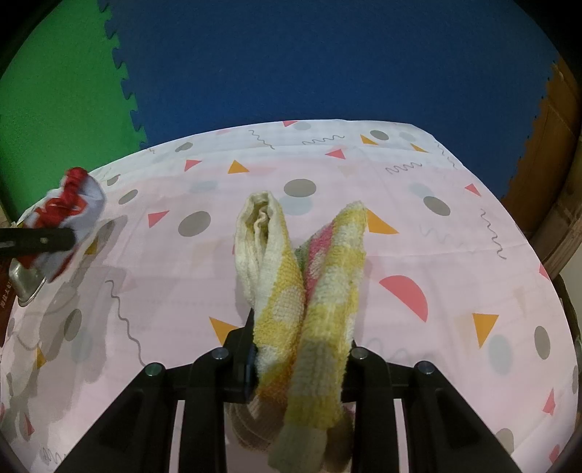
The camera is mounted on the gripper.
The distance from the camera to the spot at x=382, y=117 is 33.1 cm.
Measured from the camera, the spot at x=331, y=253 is 8.2 cm away.
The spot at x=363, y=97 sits 30.6 cm from the camera.
